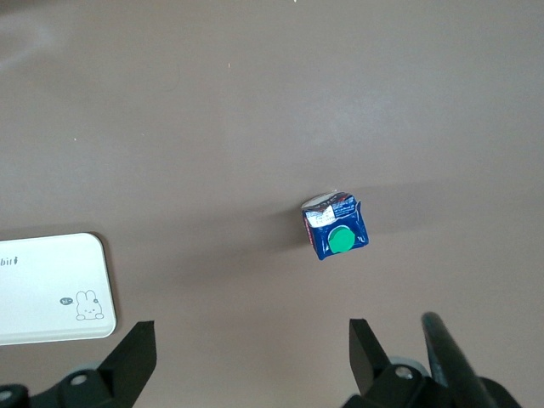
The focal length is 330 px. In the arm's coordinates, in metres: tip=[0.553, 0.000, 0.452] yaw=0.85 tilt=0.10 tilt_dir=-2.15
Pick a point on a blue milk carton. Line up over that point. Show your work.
Blue milk carton: pixel (333, 218)
Spot straight below the gripper: (289, 205)
Offset right in the image ≈ 0.063 m
Offset up in the image ≈ 0.010 m (measured parallel to the ground, though from here the point appears below the landing spot)
Image right, in the arm's axes = (cos(yaw), sin(yaw)) = (cos(0.85), sin(0.85)) = (0.660, 0.751)
Image up, in the arm's axes = (-sin(yaw), cos(yaw)) = (-0.751, 0.660)
Move = offset right × image right + offset up × image up = 0.063 × (0.660, 0.751) + 0.010 × (-0.751, 0.660) = (0.034, 0.054) m
Goal = tip + move = (0.553, 0.000) + (0.034, 0.054) = (0.587, 0.054) m
Distance to move = √(0.034² + 0.054²) = 0.064 m
Lined up before the move (within 0.02 m)? 0.064 ≥ 0.02, so no
